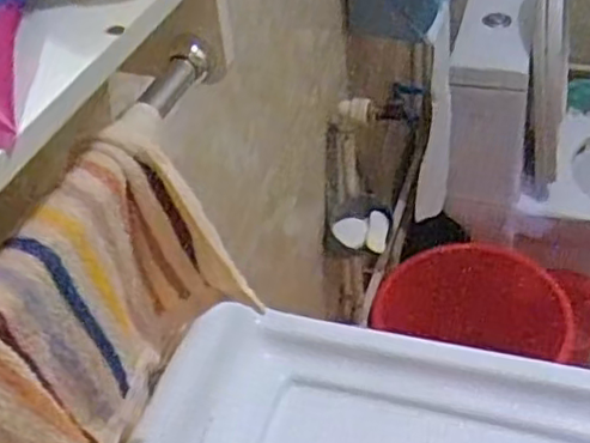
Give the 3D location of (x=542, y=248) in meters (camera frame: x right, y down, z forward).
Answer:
(0.517, 0.057, 1.563)

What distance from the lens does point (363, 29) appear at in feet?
3.685

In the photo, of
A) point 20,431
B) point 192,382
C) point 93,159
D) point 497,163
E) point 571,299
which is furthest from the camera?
point 571,299

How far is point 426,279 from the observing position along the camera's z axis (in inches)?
62.79

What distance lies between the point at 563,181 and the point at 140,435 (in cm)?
113.7

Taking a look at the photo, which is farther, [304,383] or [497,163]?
[497,163]

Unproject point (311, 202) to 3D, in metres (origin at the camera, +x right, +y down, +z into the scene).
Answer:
(0.026, -0.028, 1.136)

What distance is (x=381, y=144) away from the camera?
1.150 m

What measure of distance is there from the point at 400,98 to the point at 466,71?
11.15 inches

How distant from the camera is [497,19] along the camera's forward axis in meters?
1.430

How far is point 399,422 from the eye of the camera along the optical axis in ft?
2.387

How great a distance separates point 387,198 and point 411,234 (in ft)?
1.109

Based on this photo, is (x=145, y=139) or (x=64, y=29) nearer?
(x=64, y=29)

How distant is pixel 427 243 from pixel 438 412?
841 millimetres

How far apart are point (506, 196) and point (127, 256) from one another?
1.164 metres

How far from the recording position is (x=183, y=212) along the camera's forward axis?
0.454 meters

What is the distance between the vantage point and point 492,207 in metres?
1.503

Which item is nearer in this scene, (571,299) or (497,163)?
(497,163)

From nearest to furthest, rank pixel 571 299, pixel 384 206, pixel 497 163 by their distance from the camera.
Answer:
pixel 384 206, pixel 497 163, pixel 571 299

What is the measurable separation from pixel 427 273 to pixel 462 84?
1.428 ft

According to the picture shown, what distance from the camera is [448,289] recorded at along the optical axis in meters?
1.616

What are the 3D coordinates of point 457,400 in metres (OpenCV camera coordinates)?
(0.152, 0.166, 0.715)

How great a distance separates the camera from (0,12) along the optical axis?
14.18 inches
